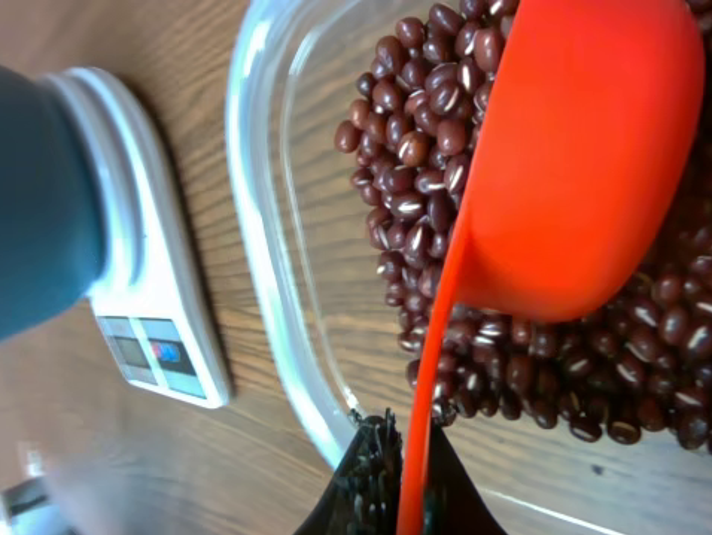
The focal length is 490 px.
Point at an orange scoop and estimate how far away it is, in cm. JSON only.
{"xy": [587, 134], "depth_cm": 7.8}
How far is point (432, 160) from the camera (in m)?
0.117
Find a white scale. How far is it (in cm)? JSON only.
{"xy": [146, 297], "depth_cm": 29.6}
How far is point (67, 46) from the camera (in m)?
0.349
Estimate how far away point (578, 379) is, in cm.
10.6
